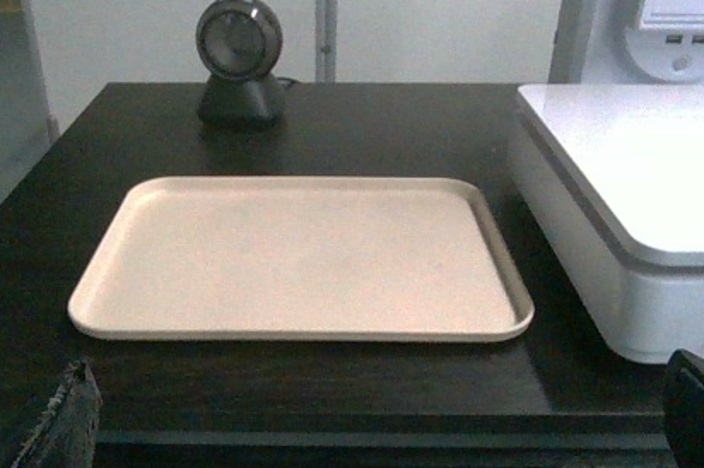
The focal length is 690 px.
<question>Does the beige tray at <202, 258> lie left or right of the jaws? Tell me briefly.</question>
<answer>Hmm, left.</answer>
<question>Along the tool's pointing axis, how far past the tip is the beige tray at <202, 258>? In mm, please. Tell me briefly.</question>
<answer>358 mm along the approach axis.</answer>
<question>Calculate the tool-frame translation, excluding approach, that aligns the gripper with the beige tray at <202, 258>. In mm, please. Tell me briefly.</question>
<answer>Move the gripper 92 mm left and 201 mm down.</answer>
